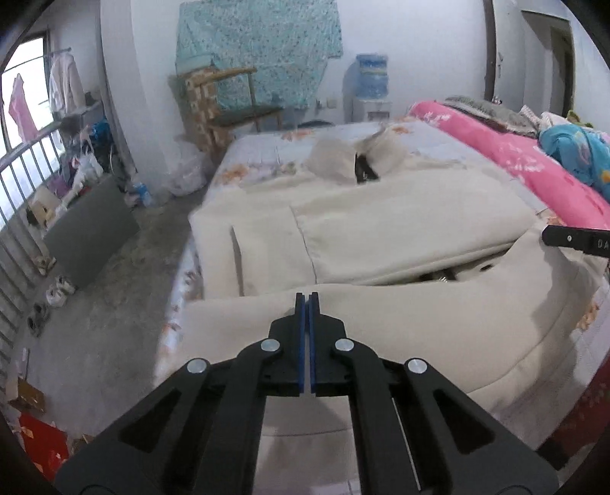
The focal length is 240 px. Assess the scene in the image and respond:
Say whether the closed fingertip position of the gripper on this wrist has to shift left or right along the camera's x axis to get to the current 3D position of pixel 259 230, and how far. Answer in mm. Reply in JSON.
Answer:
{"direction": "left", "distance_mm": 50}

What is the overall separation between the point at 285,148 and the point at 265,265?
14.50 inches

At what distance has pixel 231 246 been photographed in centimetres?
23.7

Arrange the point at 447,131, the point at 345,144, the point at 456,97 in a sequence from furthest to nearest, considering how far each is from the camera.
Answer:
the point at 456,97 > the point at 447,131 > the point at 345,144

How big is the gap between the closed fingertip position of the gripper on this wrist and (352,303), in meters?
0.030

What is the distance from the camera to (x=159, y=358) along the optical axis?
0.552ft

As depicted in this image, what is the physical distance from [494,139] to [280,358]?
68.4cm

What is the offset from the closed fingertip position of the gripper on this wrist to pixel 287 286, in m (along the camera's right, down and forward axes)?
(-0.016, 0.002, 0.063)

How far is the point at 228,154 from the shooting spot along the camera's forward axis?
0.517m

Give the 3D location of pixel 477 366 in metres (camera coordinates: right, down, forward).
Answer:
(0.109, 0.079, 0.105)

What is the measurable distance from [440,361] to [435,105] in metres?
0.876

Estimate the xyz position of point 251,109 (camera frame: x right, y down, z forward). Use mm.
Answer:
(-357, -860, 1301)

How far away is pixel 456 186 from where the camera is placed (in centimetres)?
28.4

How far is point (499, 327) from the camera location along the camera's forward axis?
11.7 centimetres

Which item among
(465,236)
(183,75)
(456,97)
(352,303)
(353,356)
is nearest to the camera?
(353,356)

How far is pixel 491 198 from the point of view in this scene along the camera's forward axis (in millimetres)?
253

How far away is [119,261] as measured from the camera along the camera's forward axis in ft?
3.175

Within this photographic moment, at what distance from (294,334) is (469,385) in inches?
4.79

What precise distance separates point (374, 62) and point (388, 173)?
1.637 meters

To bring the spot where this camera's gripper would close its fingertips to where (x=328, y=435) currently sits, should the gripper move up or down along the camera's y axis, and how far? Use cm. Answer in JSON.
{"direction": "down", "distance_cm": 6.9}

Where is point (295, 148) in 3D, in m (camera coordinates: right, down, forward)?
(-0.026, -0.208, 0.486)

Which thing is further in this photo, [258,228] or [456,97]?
[456,97]

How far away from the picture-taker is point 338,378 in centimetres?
6.5

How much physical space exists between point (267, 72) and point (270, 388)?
6.608 feet

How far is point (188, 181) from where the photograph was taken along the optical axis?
1332mm

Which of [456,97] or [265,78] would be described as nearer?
[456,97]

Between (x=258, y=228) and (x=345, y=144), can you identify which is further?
(x=345, y=144)
